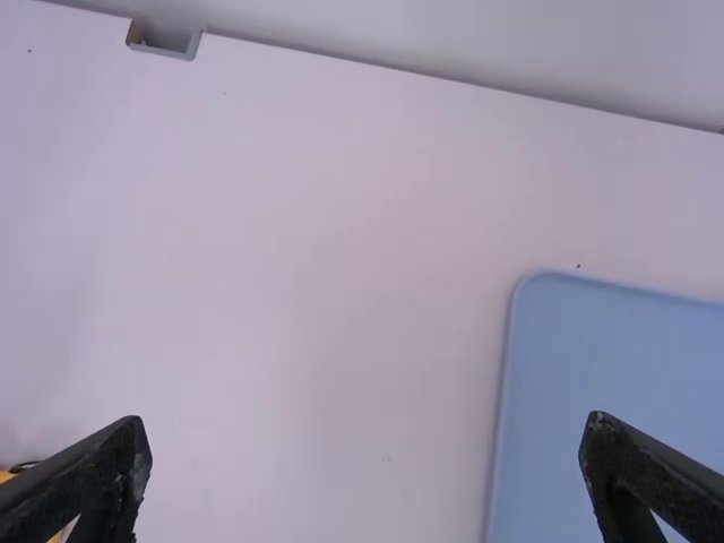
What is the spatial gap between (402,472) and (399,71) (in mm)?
357

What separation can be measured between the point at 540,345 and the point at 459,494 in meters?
0.14

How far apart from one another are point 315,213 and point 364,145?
7.9cm

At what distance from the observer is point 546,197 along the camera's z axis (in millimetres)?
405

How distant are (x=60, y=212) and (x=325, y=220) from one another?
0.22 metres

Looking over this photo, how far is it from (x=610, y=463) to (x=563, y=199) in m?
0.37

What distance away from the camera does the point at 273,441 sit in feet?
1.13

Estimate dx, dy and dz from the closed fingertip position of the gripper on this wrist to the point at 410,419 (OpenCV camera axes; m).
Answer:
(0.037, 0.079, 0.261)

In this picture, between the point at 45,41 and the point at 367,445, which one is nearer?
the point at 367,445

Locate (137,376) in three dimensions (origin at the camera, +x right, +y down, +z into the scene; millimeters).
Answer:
(-177, 78, 346)

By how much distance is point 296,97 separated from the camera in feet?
1.33

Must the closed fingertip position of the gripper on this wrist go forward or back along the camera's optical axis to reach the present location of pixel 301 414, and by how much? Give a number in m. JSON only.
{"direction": "forward", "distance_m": 0.255}

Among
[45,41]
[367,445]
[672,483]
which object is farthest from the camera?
[45,41]

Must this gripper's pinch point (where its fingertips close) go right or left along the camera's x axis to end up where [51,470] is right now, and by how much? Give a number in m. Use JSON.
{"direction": "left", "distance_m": 0.050}

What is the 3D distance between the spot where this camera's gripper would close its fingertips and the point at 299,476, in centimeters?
27.8

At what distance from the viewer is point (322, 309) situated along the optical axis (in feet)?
1.21

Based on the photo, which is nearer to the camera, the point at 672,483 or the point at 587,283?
the point at 672,483

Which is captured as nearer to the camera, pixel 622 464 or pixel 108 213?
pixel 622 464

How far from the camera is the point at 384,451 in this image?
0.35 m

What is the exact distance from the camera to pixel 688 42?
36.5 centimetres

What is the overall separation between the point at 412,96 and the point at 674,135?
262 millimetres

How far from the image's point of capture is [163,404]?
343mm

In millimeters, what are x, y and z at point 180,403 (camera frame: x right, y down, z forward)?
(-143, 99, 344)

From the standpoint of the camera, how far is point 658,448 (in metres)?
0.07

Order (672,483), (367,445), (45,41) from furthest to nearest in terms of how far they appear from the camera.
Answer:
(45,41)
(367,445)
(672,483)

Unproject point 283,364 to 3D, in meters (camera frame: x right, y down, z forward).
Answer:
(-0.064, 0.071, 0.357)

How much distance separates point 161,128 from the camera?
15.33 inches
